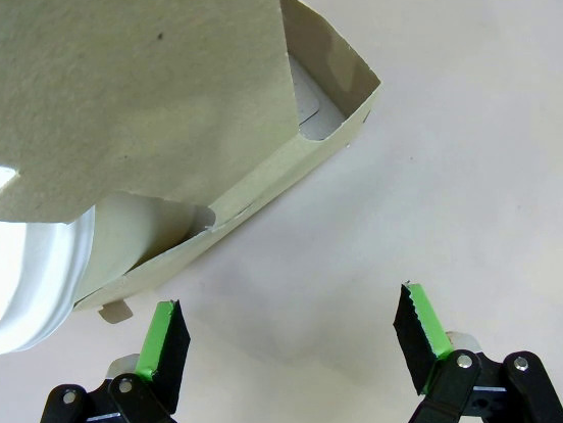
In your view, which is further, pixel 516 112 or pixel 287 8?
pixel 516 112

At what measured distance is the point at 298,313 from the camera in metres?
0.235

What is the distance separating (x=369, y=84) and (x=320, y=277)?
123 millimetres

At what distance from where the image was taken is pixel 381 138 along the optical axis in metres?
0.236

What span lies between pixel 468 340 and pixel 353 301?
0.439 feet

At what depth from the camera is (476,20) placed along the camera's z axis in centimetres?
23.2

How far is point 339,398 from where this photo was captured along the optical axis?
228 mm

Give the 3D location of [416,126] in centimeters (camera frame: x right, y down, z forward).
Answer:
(9.1, -5.7, 23.3)

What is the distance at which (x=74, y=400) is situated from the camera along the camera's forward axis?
3.14 inches

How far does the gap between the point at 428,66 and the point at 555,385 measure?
10.34 inches

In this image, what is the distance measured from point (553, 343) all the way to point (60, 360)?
390 mm

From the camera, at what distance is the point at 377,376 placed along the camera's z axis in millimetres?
226

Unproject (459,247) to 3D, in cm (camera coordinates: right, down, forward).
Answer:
(11.8, 2.4, 22.6)

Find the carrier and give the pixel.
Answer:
(149, 84)

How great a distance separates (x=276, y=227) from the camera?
24.0cm

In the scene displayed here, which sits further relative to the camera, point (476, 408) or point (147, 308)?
point (147, 308)

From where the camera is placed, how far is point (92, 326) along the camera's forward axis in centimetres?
25.0

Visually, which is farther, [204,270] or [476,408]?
[204,270]
